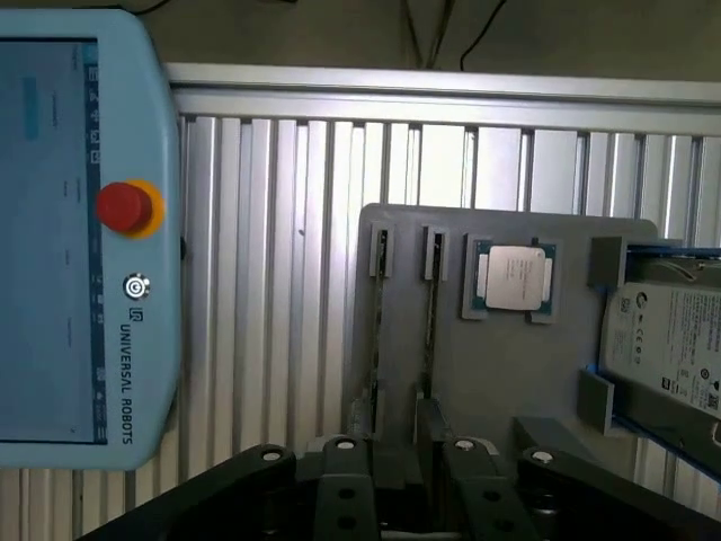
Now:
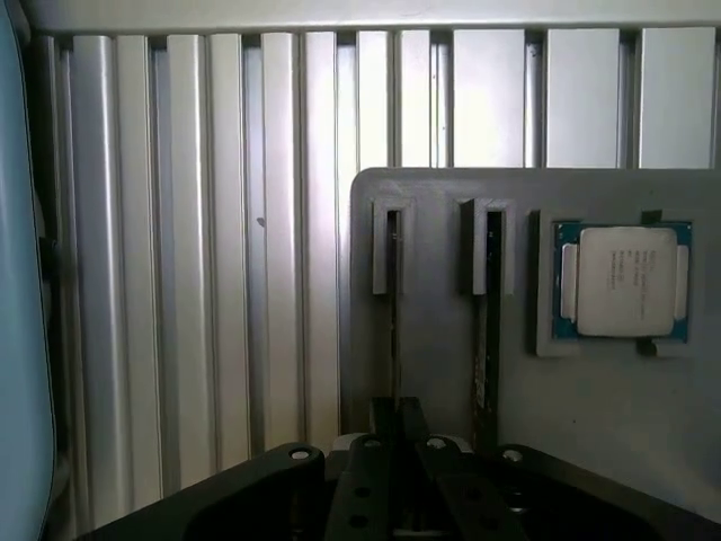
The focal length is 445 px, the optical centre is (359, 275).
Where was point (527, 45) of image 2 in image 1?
[467, 134]
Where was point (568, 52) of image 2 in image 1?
[490, 140]
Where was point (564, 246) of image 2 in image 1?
[480, 255]
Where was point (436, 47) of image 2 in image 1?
[412, 134]
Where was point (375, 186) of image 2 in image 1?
[374, 214]
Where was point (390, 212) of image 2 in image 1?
[381, 230]
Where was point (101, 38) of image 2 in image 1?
[213, 119]
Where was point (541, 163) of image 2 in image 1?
[471, 205]
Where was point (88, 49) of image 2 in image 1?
[204, 125]
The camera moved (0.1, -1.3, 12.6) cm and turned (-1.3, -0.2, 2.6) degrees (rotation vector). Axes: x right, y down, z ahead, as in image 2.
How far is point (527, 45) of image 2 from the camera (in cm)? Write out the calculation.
Match in image 1: (467, 134)
Lens distortion: small
Corrected for the turn = (467, 134) rotated by (1.3, 0.2, -2.6) degrees = (463, 118)
Disparity in y = 118 - 45 = 73 px
Pixels from centre = 118 - 275 = -157 px
Depth = (focal length * move down - pixels from centre * move ahead) / disparity = (445 * (-1.3) - (-157) * 12.6) / 73 = (-578.5 - (-1978.2)) / 73 = 1399.7 / 73 = 19.2 cm
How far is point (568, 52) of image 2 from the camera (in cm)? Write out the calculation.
Match in image 1: (490, 140)
Lens distortion: small
Corrected for the turn = (490, 140) rotated by (1.3, 0.2, -2.6) degrees = (486, 123)
Disparity in x = 486 - 568 = -82 px
Pixels from centre = 486 - 359 = 127 px
Depth = (focal length * move right - pixels from centre * move ahead) / disparity = (445 * 0.1 - 127 * 12.6) / (-82) = (44.5 - 1600.2) / (-82) = -1555.7 / (-82) = 19.0 cm
